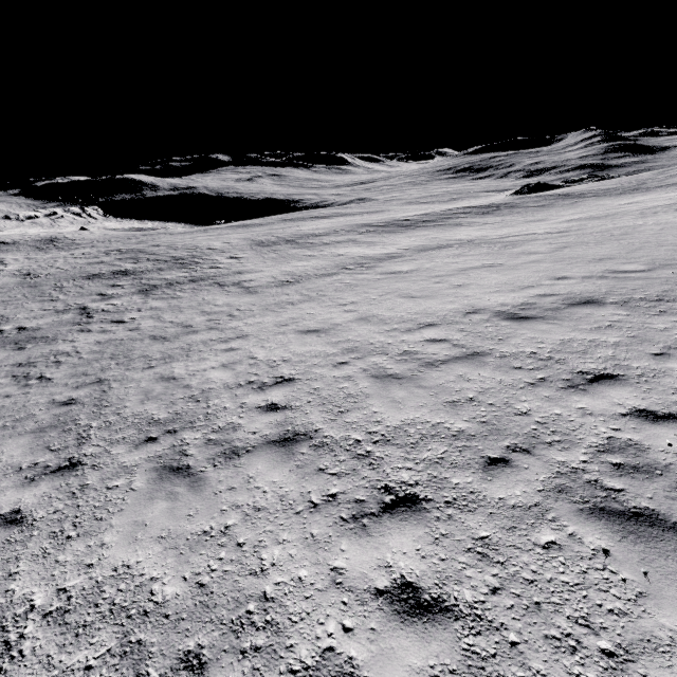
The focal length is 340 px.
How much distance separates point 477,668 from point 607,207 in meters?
36.9

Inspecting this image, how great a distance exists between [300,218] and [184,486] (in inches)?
2991

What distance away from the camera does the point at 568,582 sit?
2.94m

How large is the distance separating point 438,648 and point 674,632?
1739 millimetres

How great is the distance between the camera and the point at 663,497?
11.5 ft

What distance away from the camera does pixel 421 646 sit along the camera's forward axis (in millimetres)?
2701

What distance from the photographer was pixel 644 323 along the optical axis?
7.06 m

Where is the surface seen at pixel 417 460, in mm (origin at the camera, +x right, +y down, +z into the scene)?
(1067, 1654, 4582)

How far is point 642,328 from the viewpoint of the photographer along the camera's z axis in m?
6.87

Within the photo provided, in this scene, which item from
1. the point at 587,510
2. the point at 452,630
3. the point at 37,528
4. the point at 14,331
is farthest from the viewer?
the point at 14,331

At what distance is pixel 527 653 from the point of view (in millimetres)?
2555

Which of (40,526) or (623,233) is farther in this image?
(623,233)

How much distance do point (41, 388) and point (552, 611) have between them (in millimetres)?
12397

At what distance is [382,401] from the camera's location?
6.08 m

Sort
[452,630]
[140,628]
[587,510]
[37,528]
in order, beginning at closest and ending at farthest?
[452,630]
[140,628]
[587,510]
[37,528]

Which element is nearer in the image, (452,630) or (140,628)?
(452,630)

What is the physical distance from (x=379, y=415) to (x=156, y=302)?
620 inches

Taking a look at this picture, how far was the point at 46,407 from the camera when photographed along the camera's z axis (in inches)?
333

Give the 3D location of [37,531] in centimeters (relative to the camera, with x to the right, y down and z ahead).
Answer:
(-414, 266, 466)

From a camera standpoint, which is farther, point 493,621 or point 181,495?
point 181,495

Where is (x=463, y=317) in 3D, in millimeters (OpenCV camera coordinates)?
(3399, -559, 9180)

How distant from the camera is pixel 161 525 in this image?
171 inches

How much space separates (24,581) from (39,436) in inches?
168
